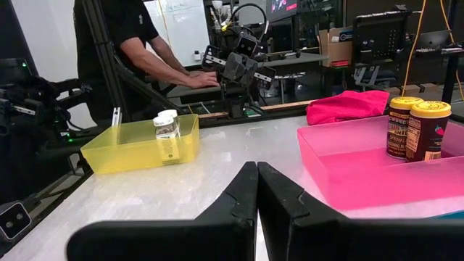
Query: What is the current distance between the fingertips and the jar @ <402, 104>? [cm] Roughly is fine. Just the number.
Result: 41
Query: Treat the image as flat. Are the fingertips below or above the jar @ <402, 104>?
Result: below
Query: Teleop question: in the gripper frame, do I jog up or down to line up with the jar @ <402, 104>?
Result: down
